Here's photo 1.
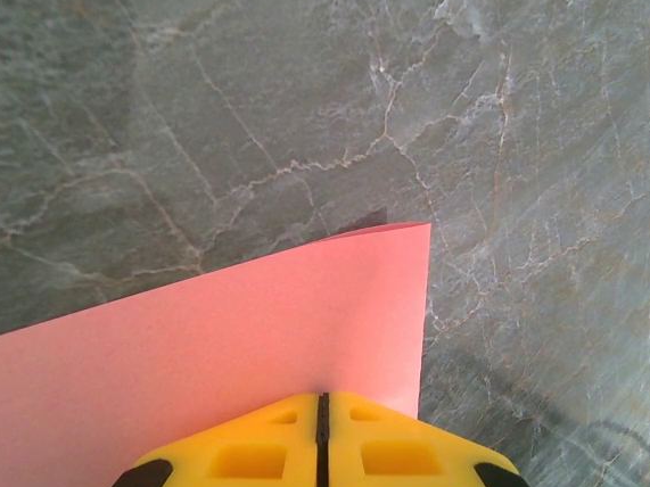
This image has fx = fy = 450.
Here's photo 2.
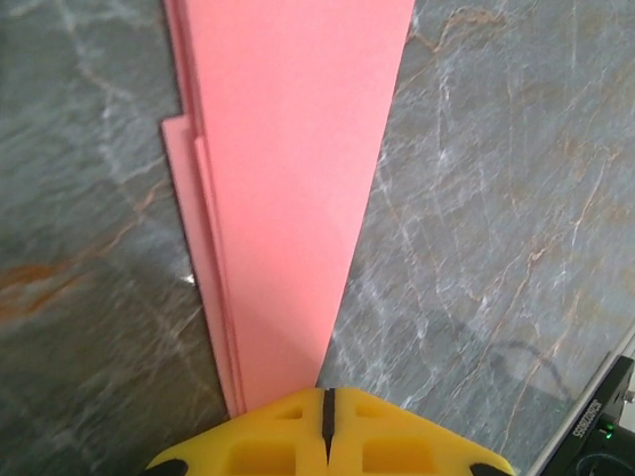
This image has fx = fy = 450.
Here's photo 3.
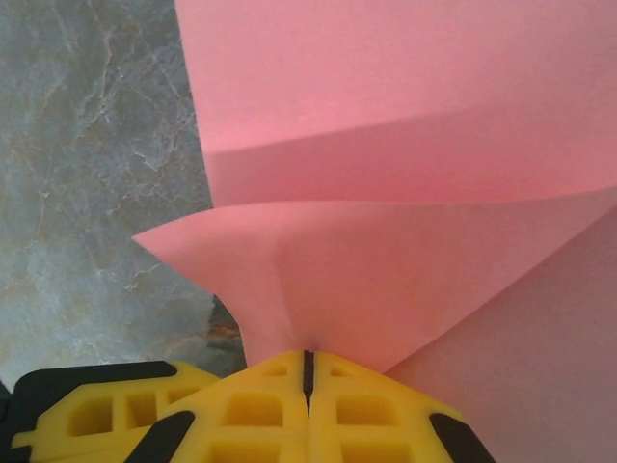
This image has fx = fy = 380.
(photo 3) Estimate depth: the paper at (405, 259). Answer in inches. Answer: Around 2.9 in.
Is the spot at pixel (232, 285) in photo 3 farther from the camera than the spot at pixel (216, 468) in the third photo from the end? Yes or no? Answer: Yes.
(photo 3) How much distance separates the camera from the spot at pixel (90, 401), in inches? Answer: Around 3.8 in.
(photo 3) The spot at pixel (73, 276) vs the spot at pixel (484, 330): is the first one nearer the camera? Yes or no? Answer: No.
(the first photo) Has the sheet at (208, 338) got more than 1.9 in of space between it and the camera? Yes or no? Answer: Yes.
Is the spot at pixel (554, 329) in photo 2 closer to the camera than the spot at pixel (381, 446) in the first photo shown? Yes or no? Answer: No.
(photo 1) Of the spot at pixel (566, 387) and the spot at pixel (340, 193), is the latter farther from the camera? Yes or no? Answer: No.
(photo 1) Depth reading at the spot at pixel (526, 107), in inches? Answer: Around 4.0 in.
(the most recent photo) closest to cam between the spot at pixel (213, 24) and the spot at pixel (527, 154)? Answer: The spot at pixel (527, 154).
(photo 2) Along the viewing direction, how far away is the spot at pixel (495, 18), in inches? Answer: Around 4.2 in.
